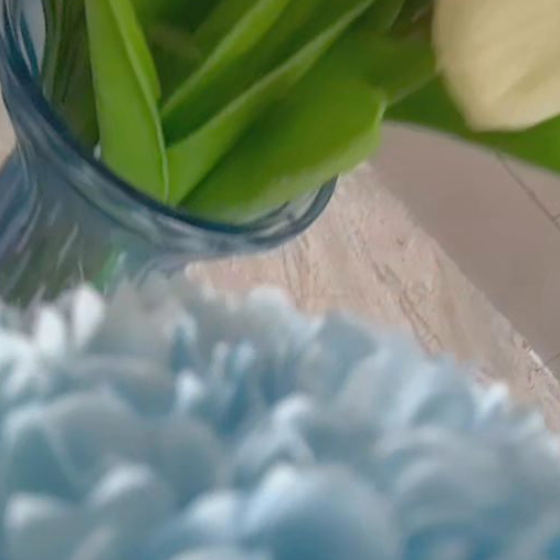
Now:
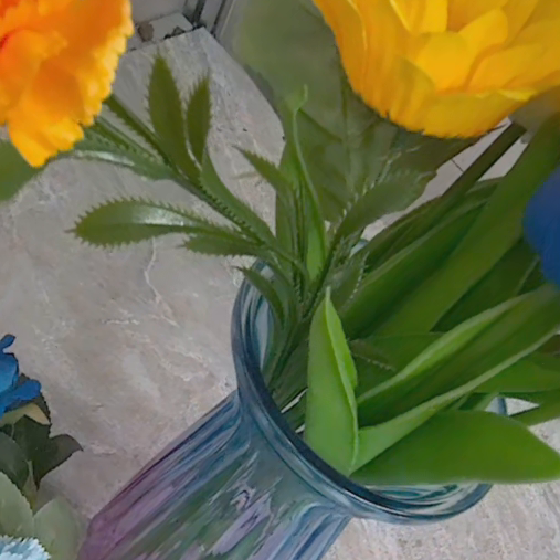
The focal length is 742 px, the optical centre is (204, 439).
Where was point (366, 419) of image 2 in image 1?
[173, 130]
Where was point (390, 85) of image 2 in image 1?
out of view
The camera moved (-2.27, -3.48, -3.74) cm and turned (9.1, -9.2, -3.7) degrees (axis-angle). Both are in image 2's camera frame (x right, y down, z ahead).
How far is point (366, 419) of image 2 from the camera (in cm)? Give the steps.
Match in image 1: (173, 130)
Lens distortion: small, but non-square pixels can throw off triangulation
Depth by eye ≈ 21.7 cm
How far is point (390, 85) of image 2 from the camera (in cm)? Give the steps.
Match in image 1: out of view, so can't triangulate
Depth by eye ≈ 16.8 cm
